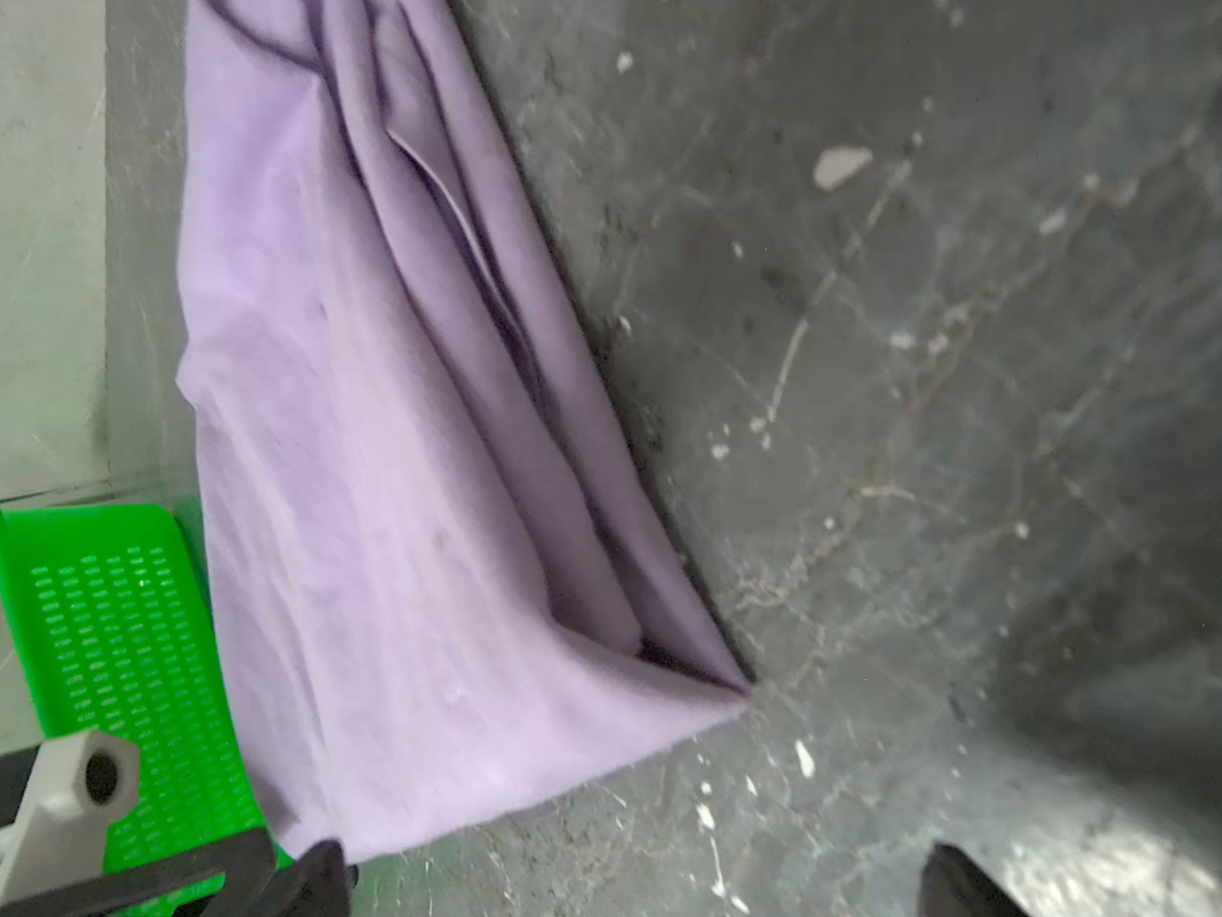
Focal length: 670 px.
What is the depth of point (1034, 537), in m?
0.096
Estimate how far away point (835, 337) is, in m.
0.109
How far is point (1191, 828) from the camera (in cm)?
9.0
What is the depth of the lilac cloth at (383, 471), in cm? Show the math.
Actual size ~ 19.4 cm
Opposite edges: (188, 26), (530, 804)
Apparent size = sqrt((530 - 188)**2 + (804 - 26)**2) = 850 px
Distance from the camera = focal length * actual size / apparent size = 670 * 19.4 / 850 = 15.3 cm
